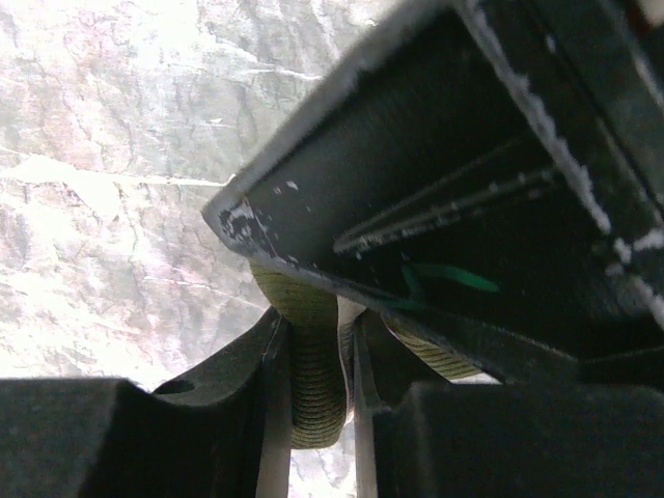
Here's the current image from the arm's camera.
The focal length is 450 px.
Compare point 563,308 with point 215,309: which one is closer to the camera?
Point 563,308
